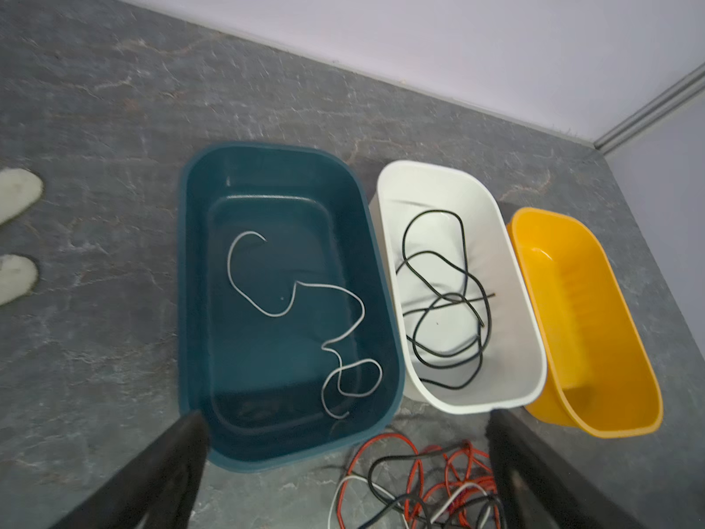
### How much more distant than pixel (106, 316) is pixel (674, 272)? Answer in a sentence.
Pixel (674, 272) is more remote from the camera than pixel (106, 316) by 35 centimetres.

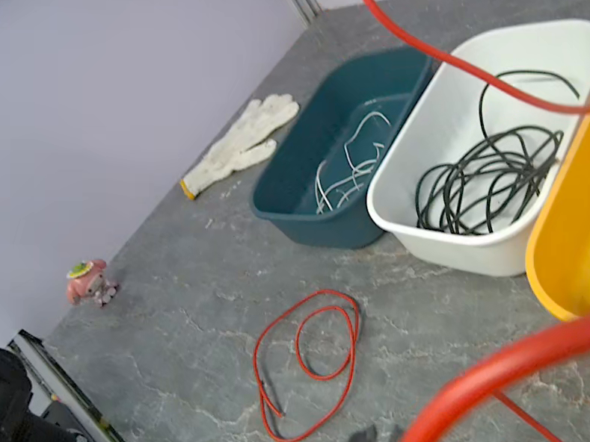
### How much more distant than pixel (304, 430) is pixel (130, 179)? Answer in a sentence.
Pixel (130, 179) is more remote from the camera than pixel (304, 430) by 45 centimetres.

